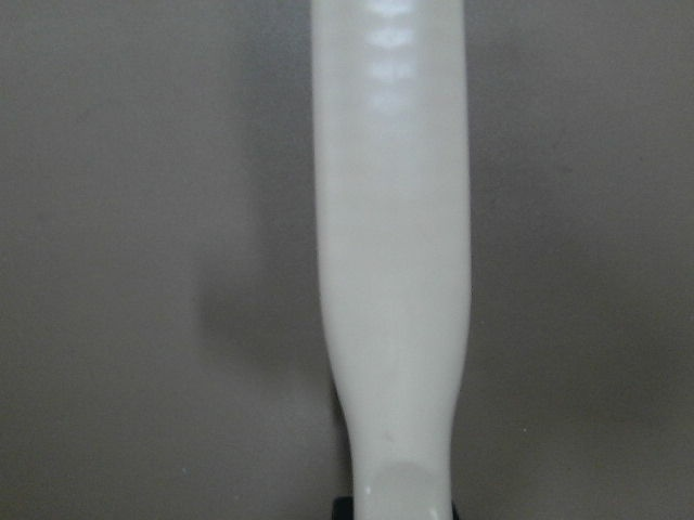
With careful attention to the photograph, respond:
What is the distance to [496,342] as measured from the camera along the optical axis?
21.9cm

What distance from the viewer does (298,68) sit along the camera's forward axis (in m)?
0.222

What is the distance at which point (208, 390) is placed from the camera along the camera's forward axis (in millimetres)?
224

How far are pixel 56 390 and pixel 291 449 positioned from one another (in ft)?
0.359

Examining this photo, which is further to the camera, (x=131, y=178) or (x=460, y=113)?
(x=131, y=178)

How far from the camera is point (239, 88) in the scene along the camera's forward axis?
0.732ft

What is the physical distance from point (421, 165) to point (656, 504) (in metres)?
0.200

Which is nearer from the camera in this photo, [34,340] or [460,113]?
[460,113]

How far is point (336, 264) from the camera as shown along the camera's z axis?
0.122 metres

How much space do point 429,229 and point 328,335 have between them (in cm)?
3.7

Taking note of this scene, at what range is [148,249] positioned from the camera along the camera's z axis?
225 millimetres

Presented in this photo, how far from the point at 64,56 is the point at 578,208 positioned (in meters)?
0.239

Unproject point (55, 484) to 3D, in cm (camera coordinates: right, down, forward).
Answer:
(-13.2, 10.3, 22.6)

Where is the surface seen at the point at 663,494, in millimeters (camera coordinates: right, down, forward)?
(137, 103, 217)

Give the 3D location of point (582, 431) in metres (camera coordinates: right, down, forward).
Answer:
(0.102, 0.076, 0.218)

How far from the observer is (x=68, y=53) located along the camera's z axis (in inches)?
8.88

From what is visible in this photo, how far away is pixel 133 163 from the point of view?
225 mm

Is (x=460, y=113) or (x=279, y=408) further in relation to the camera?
(x=279, y=408)

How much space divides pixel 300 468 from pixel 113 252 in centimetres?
12.8

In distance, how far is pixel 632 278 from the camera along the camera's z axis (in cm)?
21.7

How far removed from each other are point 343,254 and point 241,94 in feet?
0.437
